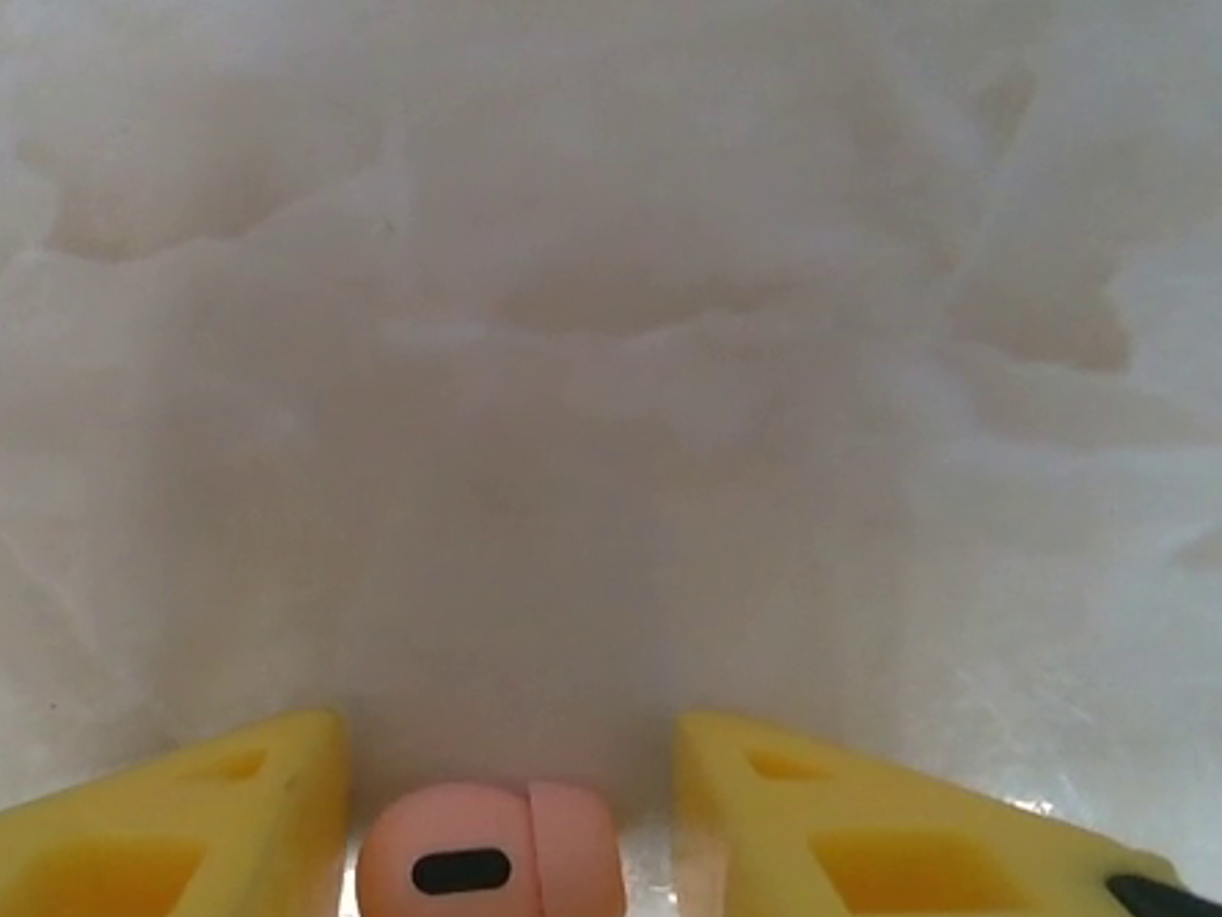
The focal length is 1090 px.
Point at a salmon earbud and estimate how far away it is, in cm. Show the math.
Pixel: (463, 882)
Opposite edges: (359, 903), (620, 859)
Apparent size = √((620 − 359)² + (903 − 859)²) = 265 px
Real size ≈ 2.1 cm
Depth = focal length × real size / apparent size = 1090 × 2.1 / 265 = 8.6 cm
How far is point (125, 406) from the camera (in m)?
0.090
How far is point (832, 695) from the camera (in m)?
0.092
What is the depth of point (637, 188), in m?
0.086
